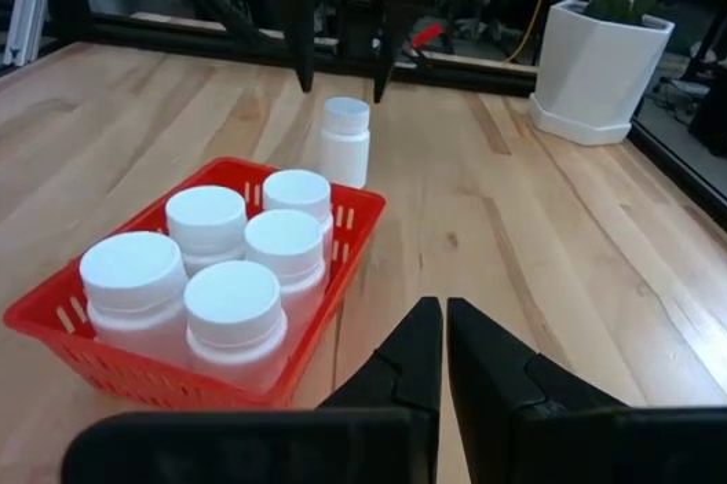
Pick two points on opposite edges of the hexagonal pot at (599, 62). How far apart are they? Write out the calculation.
Physical span ≈ 12.5 cm
Edge pixels: (540, 63), (645, 86)
Apparent span = √((645 − 540)² + (86 − 63)²) = 107 px
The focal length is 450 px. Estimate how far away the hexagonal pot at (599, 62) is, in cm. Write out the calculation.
Depth = focal length × physical span ÷ apparent span = 450 × 12.5 ÷ 107 = 52.6 cm
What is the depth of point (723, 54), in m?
3.422
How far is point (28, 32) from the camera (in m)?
0.503
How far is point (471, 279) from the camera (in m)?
0.316
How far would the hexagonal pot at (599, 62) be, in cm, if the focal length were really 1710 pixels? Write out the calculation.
Depth = focal length × physical span ÷ apparent span = 1710 × 12.5 ÷ 107 = 199.8 cm
